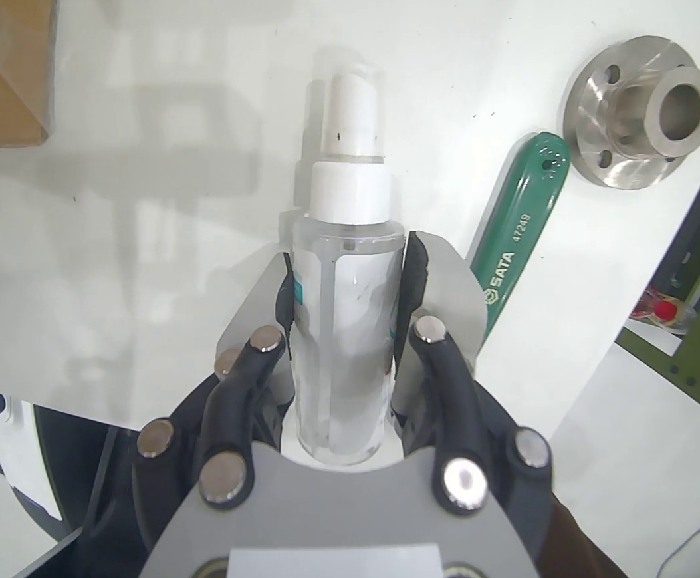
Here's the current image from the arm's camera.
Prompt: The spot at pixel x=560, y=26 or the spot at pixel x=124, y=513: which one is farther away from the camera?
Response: spot at pixel x=124, y=513

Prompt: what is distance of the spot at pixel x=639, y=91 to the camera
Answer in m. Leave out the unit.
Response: 0.095

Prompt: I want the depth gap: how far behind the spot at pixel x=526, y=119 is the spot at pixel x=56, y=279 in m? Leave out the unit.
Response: 0.026

